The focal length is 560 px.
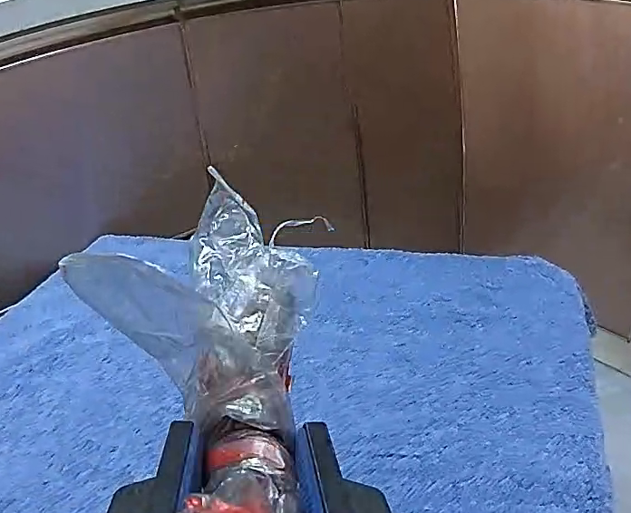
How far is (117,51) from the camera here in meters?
0.642

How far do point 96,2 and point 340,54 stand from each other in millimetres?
416

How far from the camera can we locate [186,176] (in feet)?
2.504

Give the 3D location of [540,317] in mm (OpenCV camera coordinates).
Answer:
(197, 50, 457)

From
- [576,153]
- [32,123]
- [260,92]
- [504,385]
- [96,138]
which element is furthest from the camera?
[576,153]

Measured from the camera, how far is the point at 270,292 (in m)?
0.143

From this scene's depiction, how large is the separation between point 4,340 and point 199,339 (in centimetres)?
47.7

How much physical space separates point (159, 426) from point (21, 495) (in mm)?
115

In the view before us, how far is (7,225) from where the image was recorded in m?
0.612

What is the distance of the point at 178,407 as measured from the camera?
1.321ft

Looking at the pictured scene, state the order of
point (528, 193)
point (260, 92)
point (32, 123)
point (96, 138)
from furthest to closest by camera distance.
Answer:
point (528, 193), point (260, 92), point (96, 138), point (32, 123)

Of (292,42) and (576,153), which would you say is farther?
(576,153)

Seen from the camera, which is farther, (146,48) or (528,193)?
(528,193)

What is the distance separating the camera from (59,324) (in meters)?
0.525

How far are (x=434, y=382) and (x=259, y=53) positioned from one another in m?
0.570

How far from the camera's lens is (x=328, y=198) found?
95.4 cm

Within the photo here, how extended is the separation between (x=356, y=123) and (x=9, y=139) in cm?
57.0

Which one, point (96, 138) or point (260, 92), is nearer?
point (96, 138)

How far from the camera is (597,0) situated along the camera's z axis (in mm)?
791

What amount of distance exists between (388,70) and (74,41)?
55.8cm

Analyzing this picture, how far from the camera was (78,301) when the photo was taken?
0.562 metres

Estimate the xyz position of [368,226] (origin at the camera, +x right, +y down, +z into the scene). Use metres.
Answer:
(0.099, -0.057, 1.041)

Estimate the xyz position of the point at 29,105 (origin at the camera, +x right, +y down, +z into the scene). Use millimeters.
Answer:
(-335, -187, 588)
